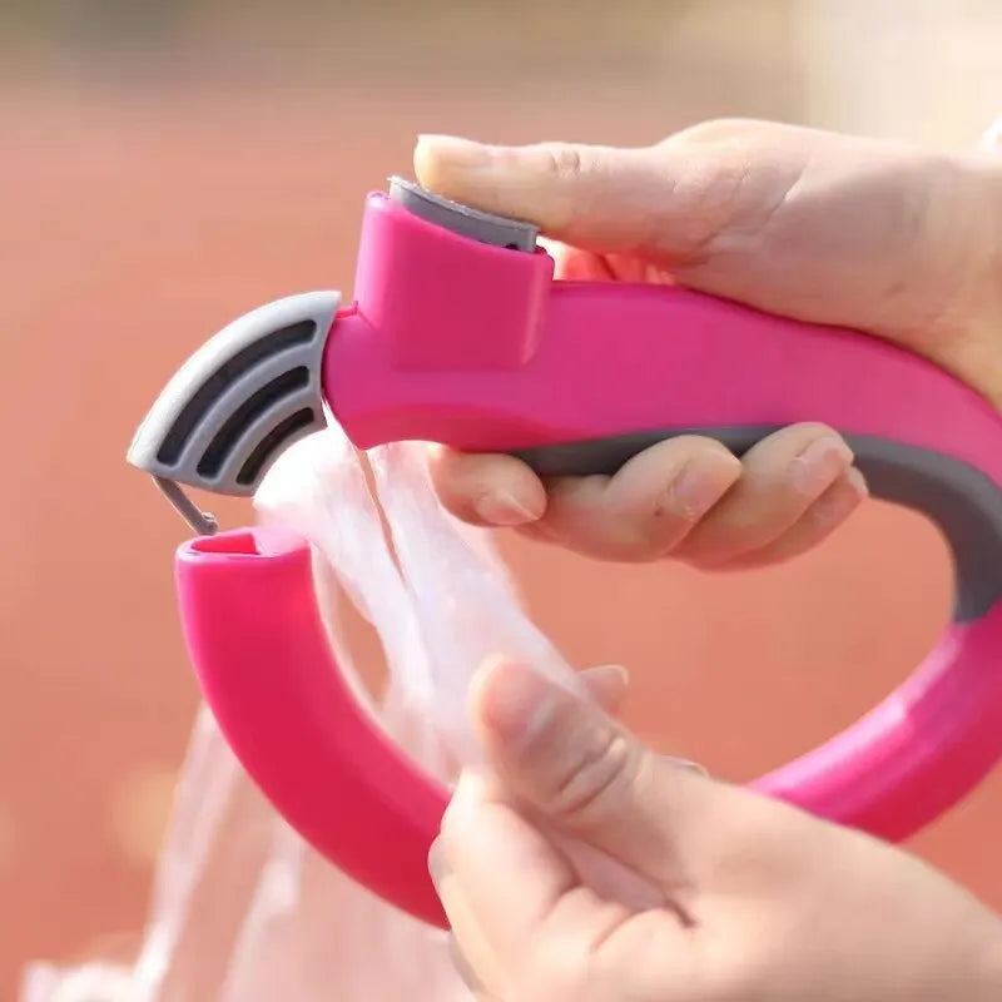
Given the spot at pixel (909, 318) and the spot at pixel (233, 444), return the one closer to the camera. The spot at pixel (233, 444)
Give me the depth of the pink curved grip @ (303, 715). 0.355 m
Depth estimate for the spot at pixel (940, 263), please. 0.423 m
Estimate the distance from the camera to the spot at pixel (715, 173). 0.383 m
